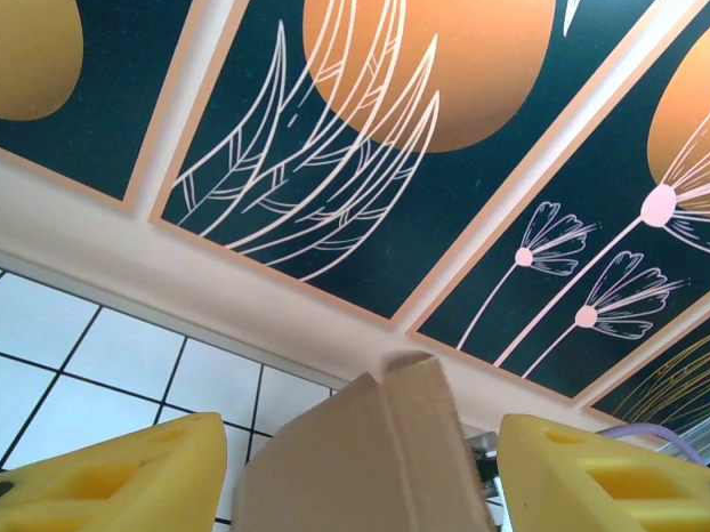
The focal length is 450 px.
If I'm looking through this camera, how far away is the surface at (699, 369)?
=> approximately 68.9 cm
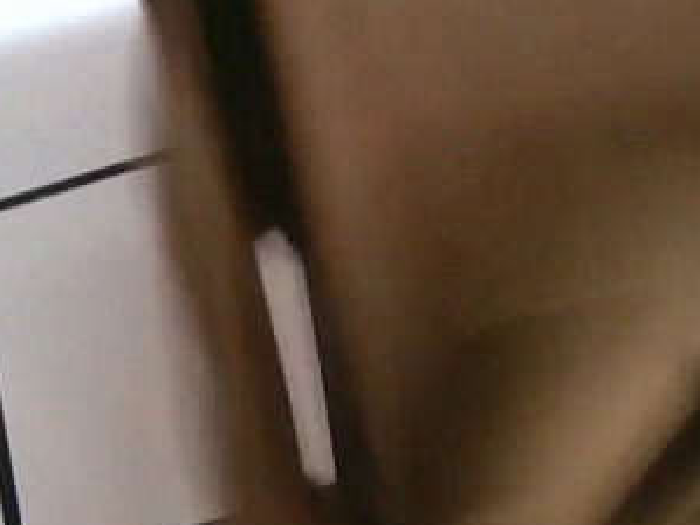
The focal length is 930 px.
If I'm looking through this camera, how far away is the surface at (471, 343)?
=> approximately 20.5 cm
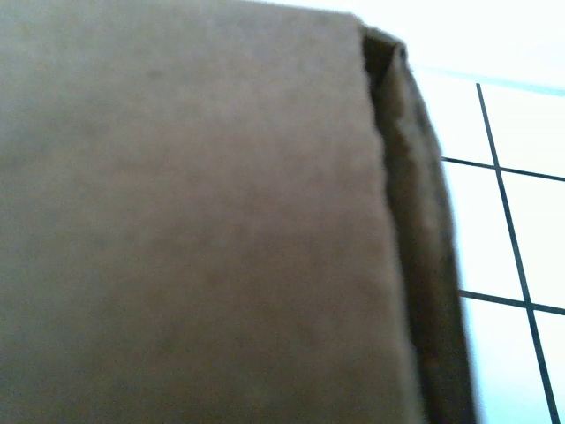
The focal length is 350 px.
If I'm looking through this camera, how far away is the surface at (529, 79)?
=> approximately 30.3 cm
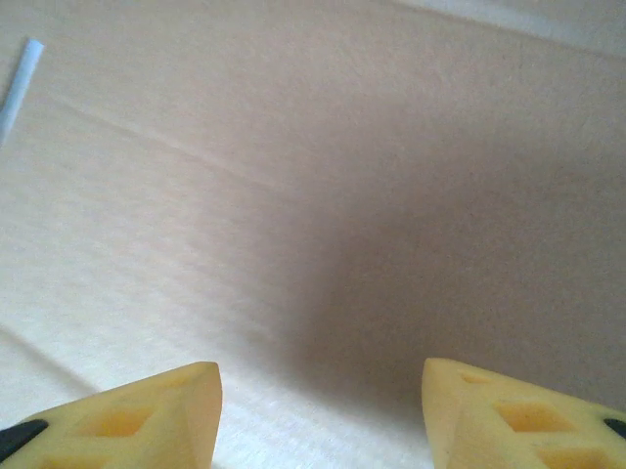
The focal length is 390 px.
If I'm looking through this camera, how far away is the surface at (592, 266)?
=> approximately 10.4 cm
